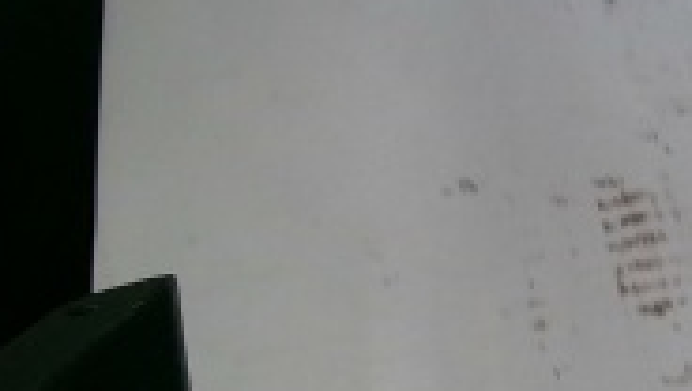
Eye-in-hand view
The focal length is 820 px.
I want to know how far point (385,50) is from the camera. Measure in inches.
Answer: 16.5 in.
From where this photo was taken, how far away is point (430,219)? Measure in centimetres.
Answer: 37.3 cm.
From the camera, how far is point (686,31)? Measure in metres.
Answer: 0.422 m.
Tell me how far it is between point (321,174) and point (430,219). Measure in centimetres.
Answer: 5.5 cm.
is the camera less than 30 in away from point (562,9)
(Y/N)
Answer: Y.
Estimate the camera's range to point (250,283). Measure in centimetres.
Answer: 36.2 cm.
